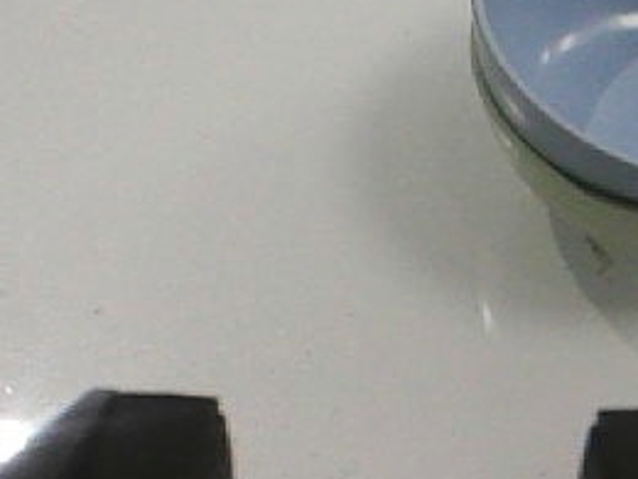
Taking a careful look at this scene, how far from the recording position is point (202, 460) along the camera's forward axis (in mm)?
106

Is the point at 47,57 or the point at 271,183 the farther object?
the point at 47,57

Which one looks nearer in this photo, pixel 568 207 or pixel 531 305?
pixel 568 207

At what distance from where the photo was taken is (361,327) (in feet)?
1.254

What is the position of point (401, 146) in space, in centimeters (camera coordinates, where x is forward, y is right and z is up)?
(42.0, 2.9, 3.3)

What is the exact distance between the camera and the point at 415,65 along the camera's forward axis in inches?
17.33

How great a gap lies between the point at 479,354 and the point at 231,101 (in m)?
0.138

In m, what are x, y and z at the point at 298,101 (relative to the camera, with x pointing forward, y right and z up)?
(0.438, -0.008, 0.050)

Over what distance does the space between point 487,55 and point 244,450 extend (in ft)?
0.452

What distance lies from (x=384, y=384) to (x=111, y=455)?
0.268m

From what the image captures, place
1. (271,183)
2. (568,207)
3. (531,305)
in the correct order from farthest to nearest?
(271,183)
(531,305)
(568,207)

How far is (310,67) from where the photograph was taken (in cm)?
44.6

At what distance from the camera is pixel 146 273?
405 mm

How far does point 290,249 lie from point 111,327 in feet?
0.206

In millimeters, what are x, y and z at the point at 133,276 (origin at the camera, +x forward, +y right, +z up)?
(405, -61, -12)

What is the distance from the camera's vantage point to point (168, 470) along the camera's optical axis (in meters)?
0.104

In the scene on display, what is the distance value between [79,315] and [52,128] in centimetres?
8.2

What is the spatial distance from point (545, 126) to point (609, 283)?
0.080m

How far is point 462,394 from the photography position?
0.365 m

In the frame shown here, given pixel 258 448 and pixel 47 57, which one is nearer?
pixel 258 448

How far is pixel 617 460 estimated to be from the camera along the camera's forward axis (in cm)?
10.4

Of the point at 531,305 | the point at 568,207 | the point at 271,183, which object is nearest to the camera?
the point at 568,207

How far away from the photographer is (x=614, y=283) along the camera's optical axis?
1.241 feet
